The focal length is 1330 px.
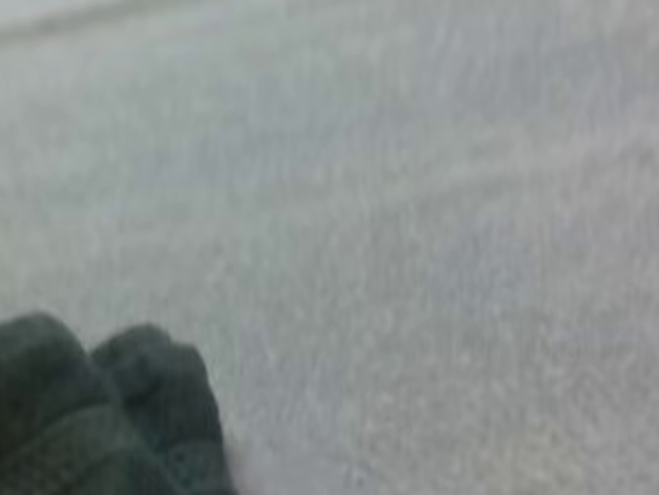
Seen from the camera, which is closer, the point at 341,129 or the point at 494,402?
the point at 494,402

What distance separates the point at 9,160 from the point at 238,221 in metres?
0.13

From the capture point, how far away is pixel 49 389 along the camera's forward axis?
0.47m

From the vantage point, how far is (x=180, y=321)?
56.2cm

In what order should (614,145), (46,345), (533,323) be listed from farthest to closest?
(614,145), (533,323), (46,345)

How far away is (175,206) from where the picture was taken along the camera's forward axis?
2.012 ft

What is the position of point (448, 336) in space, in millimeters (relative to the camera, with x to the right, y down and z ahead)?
(49, 36, 541)

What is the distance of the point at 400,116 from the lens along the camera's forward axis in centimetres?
64.3

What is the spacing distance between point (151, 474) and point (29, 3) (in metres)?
0.38

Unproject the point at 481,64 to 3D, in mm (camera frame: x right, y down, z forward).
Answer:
(74, -90, 664)

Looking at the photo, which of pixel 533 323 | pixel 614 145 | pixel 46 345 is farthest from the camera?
pixel 614 145

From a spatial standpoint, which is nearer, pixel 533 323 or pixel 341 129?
pixel 533 323

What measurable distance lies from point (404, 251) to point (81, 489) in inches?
7.62

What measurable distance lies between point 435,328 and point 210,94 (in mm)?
195

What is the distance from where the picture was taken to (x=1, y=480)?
0.46 metres

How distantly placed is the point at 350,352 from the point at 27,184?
0.19 meters

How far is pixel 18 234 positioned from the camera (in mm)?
610

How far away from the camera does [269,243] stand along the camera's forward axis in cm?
59.1

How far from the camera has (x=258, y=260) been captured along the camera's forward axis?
583mm

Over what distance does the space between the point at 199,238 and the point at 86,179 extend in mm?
73

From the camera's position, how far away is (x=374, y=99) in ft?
2.15

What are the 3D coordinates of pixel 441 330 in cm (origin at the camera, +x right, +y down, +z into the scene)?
(4.6, 3.4, 54.5)

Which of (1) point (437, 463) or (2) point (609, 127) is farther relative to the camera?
(2) point (609, 127)
